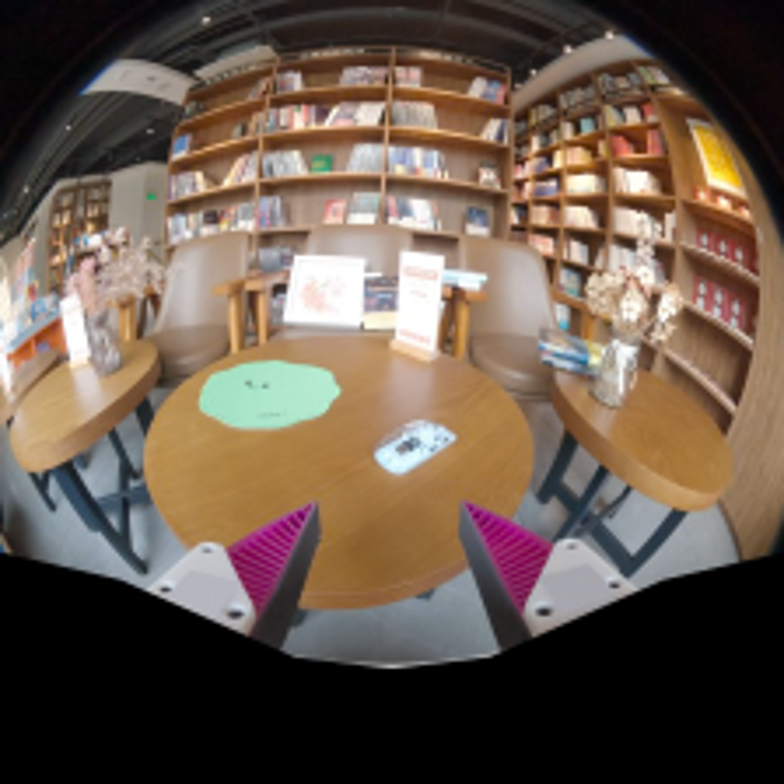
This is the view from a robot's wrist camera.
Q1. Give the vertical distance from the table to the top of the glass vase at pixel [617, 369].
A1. 5.6 inches

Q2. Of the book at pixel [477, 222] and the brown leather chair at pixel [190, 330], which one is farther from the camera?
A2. The book

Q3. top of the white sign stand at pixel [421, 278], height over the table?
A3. 7.9 inches

